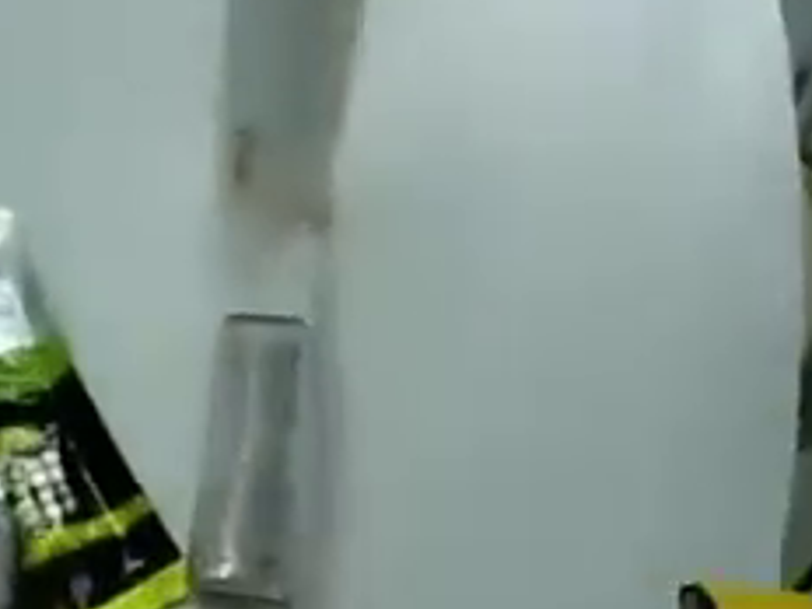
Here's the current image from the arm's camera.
1. Would the small silvery tube at (246, 530) go between two walls 1 cm apart?
no
2. Can you tell how far the small silvery tube at (246, 530) is from the camera?
about 16.8 cm
